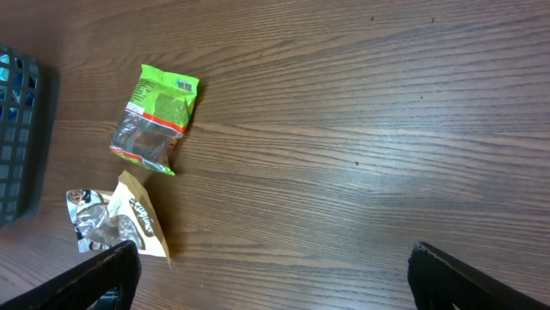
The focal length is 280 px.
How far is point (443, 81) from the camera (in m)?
0.310
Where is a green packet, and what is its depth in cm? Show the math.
Position in the image: (153, 123)
Edges: (140, 164), (167, 72)
Span in pixels = √((167 − 140)² + (164 − 72)²) = 96 px
Physical span ≈ 15.3 cm
Depth = focal length × physical span ÷ span in pixels = 280 × 15.3 ÷ 96 = 44.6 cm
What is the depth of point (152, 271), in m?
0.461
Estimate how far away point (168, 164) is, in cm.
44.1
